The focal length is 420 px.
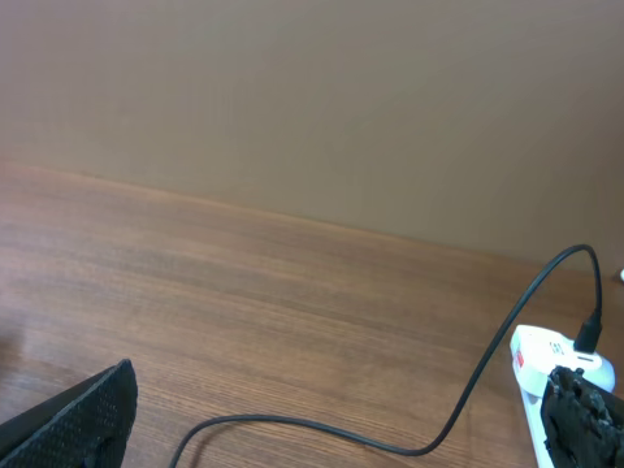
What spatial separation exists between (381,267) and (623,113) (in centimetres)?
35.2

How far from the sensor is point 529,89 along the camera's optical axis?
503 mm

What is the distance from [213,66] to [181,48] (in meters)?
0.051

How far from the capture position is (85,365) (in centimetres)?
34.2

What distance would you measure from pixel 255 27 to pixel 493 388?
0.506 m

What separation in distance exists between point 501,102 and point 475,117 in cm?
3.6

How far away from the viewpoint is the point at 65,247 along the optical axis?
0.504 metres

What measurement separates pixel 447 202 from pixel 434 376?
296 mm

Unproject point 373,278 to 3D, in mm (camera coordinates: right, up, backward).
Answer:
(75, -54, -504)

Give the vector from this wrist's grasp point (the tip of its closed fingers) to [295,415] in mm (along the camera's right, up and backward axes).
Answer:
(-18, -100, -220)

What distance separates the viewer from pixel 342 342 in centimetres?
39.4

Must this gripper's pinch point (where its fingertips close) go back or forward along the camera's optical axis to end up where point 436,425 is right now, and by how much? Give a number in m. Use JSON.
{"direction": "forward", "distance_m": 0.220}

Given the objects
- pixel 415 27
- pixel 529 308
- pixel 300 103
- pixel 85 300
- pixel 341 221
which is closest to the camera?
pixel 85 300

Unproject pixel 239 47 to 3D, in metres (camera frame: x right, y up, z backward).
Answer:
(-0.096, 0.250, -0.571)

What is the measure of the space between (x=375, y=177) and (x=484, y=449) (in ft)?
1.269

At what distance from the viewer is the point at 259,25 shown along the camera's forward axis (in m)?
0.552

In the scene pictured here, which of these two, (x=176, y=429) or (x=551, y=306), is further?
(x=551, y=306)

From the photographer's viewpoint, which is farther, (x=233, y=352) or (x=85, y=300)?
(x=85, y=300)

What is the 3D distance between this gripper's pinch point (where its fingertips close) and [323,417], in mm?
242

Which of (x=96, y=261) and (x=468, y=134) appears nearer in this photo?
(x=96, y=261)

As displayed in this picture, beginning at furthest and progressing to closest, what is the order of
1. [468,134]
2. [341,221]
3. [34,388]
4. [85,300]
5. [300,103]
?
[341,221] → [300,103] → [468,134] → [85,300] → [34,388]

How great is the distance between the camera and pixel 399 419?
31.9cm

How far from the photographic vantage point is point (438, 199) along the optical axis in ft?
1.940

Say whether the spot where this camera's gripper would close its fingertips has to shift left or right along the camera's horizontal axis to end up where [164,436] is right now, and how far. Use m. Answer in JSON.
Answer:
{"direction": "left", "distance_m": 0.105}

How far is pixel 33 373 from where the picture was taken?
1.083 ft

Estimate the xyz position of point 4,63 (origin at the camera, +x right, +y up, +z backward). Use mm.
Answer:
(-467, 261, -670)

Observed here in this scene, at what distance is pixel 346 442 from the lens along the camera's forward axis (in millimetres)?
296
